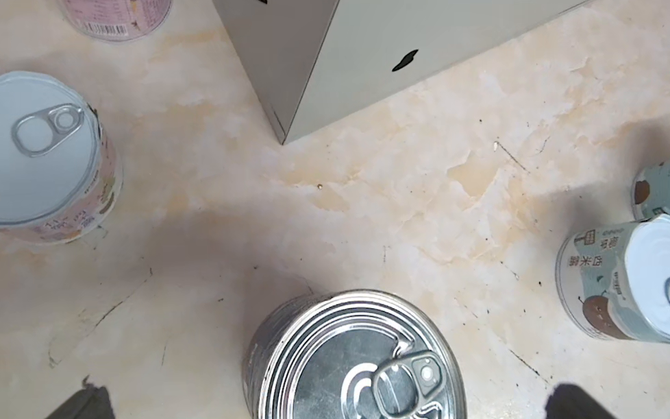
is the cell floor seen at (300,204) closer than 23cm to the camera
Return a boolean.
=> False
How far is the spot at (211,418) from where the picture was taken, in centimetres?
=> 27.8cm or so.
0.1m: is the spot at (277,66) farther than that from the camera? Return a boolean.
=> True
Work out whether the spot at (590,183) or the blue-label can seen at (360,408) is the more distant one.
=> That's the spot at (590,183).
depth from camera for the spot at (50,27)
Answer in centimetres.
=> Approximately 29.1cm.
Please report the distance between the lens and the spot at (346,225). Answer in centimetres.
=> 31.6cm from the camera.
